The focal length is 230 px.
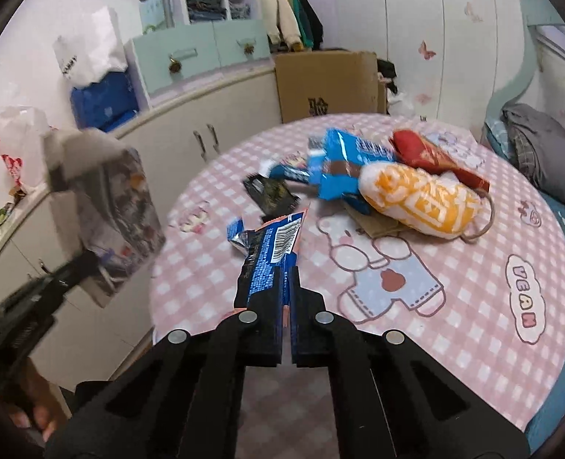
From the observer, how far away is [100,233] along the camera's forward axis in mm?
139

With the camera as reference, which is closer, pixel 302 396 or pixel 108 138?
pixel 302 396

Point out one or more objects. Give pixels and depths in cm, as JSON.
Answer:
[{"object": "glossy orange-and-white plastic pouch", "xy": [420, 199], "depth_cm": 15.0}, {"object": "red packet", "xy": [431, 159], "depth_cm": 16.9}, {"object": "pink checked cloth", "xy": [468, 254], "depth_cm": 15.6}]

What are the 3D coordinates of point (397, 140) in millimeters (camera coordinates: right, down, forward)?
(122, -94, 205)

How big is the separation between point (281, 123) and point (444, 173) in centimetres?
111.6

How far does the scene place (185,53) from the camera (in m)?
0.62

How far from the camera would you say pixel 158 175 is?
0.67 meters

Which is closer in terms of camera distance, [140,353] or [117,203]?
[117,203]

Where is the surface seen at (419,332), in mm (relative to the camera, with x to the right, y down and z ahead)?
(94, 74, 125)

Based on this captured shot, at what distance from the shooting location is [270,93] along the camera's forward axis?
3.220ft

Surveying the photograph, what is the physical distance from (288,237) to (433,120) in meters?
1.62

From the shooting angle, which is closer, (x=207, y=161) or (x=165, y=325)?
(x=165, y=325)

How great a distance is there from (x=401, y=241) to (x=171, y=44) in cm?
93.7

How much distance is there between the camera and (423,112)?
1.22m

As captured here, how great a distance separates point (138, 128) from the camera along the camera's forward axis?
0.54m

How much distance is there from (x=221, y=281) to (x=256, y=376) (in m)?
0.09

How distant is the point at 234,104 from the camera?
0.83 meters

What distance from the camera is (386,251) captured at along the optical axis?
178 millimetres
